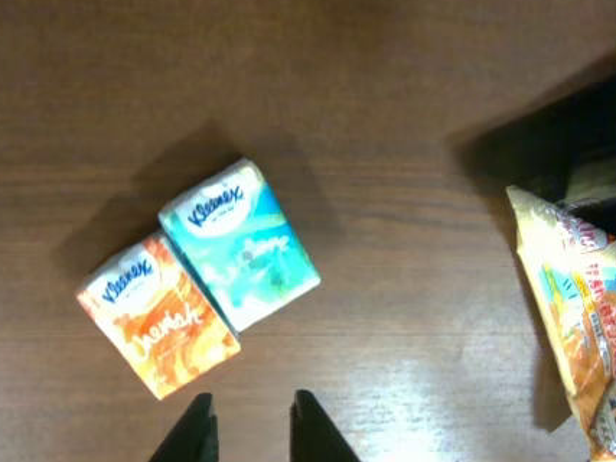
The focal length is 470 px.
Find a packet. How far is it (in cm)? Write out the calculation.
Location: (143, 301)
Edge pixels: (114, 257), (196, 376)
Size in pixels = sqrt((196 - 114)**2 + (376 - 257)**2) = 145 px
True size ~ 7.5 cm
Depth = focal length * true size / size in pixels = 470 * 7.5 / 145 = 24.3 cm
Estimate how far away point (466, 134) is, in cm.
26.8
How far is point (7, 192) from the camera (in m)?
0.23
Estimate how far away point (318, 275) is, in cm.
24.7
